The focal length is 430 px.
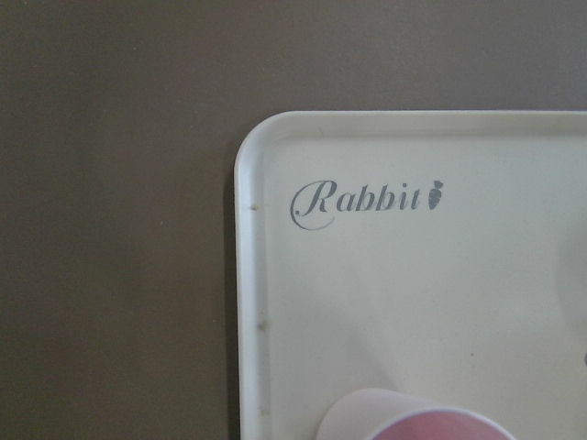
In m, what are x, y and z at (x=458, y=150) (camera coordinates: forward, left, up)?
(0.248, -0.095, 0.042)

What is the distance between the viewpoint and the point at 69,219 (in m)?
0.219

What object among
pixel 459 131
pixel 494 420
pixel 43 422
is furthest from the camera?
pixel 459 131

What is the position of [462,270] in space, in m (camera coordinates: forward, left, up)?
(0.236, -0.093, -0.027)

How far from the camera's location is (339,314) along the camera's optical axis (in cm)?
22.5

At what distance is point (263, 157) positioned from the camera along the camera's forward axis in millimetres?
234

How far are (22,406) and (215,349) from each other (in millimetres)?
94

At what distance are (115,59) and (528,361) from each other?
0.282 meters

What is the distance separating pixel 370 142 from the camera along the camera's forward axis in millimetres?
243

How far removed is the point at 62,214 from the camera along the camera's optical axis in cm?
22.0

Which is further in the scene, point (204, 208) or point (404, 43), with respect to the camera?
point (404, 43)

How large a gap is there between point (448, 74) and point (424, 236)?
102mm

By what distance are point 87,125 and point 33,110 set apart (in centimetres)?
2.9

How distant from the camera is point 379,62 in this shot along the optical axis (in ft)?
0.835

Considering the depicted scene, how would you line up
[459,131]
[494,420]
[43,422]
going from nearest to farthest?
[43,422], [494,420], [459,131]

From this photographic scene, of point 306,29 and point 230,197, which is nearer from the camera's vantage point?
point 230,197

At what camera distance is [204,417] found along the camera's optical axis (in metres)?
0.210

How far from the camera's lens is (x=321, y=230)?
0.231 metres

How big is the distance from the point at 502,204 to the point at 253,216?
14.2 centimetres

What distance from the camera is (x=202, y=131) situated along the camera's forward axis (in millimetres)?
235

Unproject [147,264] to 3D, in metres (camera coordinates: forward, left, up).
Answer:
(0.220, 0.076, -0.022)

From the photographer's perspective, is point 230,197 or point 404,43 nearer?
point 230,197

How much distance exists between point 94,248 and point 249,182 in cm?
8.7
